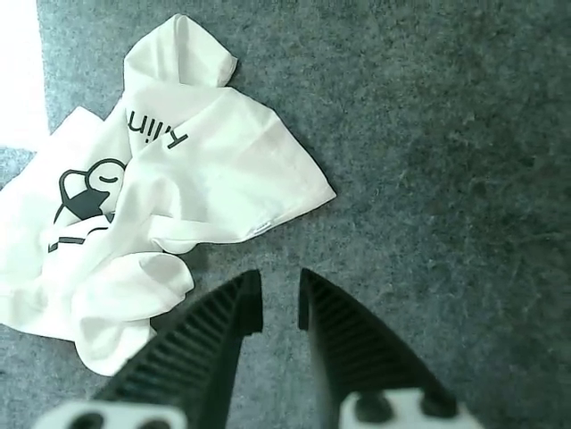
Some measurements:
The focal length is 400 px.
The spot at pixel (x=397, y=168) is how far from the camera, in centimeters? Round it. 25 cm
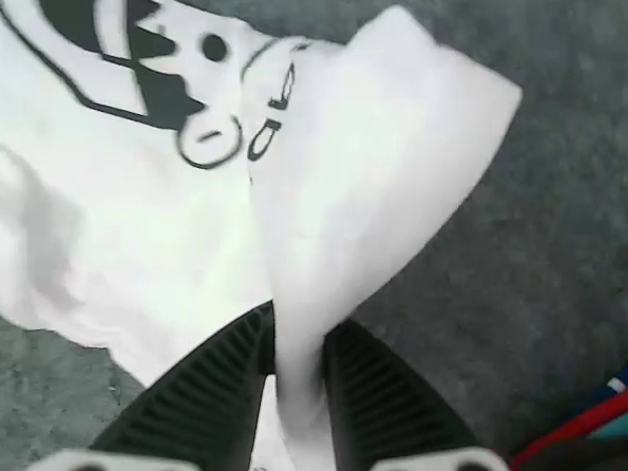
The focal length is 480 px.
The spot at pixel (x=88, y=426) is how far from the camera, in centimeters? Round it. 23 cm
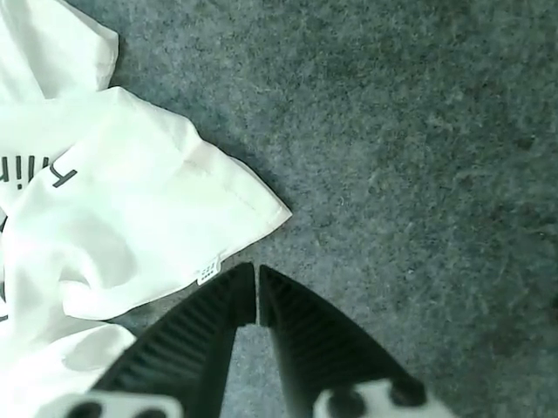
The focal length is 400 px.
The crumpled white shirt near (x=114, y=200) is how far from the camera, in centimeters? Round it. 17 cm
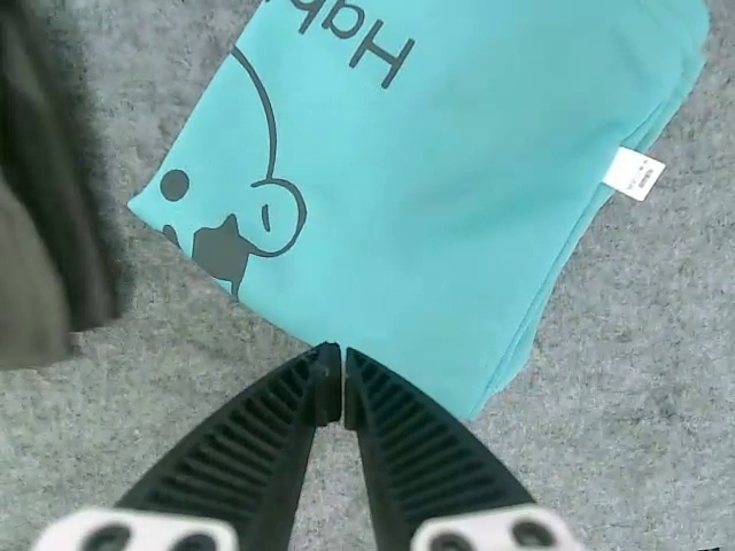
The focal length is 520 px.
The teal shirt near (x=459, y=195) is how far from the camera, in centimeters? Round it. 18 cm
